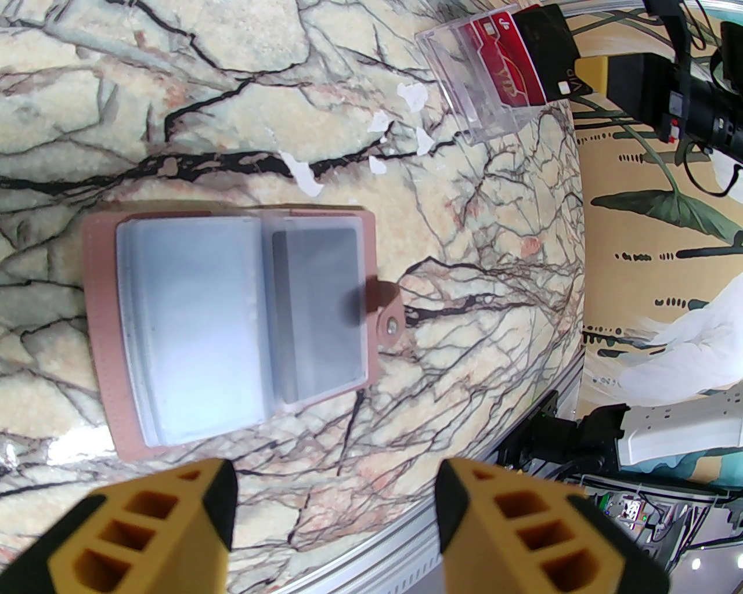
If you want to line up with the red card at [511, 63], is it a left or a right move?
Confirmed: right.
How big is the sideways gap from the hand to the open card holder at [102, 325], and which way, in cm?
Should be 8.4 centimeters to the left.
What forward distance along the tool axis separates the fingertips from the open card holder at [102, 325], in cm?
Looks like 5.1 centimeters.
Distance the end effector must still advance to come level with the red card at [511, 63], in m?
0.250 meters from the fingertips.
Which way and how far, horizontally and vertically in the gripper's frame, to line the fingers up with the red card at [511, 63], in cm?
Go 16.4 centimeters to the right and 13.1 centimeters up.
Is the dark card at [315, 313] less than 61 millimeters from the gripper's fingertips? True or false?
False.
